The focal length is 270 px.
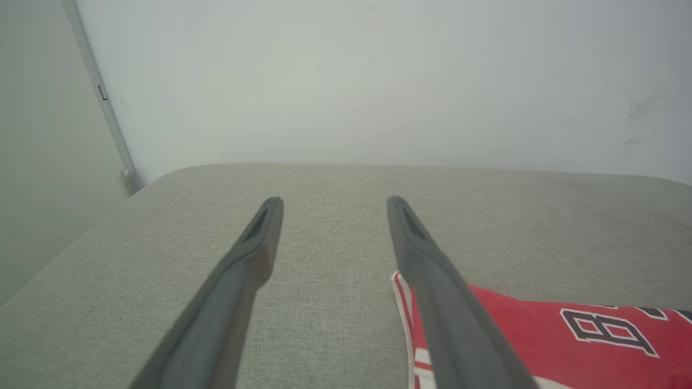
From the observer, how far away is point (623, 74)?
0.611 metres

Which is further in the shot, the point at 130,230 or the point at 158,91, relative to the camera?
the point at 158,91

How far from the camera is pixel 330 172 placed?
47.8 cm

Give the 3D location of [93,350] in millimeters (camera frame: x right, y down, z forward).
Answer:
(-201, 133, 197)

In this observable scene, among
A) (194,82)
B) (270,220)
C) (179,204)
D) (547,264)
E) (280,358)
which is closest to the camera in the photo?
(270,220)

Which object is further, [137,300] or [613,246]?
[613,246]

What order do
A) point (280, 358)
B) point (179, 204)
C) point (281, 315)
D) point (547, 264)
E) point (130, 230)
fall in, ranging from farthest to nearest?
point (179, 204)
point (130, 230)
point (547, 264)
point (281, 315)
point (280, 358)

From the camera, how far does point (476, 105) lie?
2.144 ft

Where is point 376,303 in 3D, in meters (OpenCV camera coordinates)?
(0.027, 0.107, 0.238)

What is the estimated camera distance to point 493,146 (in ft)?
2.307

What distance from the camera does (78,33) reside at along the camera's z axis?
22.23 inches

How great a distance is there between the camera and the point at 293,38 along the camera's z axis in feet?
1.933

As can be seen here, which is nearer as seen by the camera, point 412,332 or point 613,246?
point 412,332

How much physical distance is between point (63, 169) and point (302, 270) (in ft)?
2.178

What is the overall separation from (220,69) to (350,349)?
65.4 centimetres

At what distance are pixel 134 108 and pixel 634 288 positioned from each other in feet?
3.262

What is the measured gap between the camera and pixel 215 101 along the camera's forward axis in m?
0.663

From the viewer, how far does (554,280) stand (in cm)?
26.2

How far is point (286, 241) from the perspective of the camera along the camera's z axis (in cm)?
30.3

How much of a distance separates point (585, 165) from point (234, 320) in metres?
0.967

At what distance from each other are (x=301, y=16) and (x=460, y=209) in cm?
51.2

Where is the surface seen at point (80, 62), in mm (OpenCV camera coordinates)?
(-615, -281, 581)

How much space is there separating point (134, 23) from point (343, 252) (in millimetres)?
707
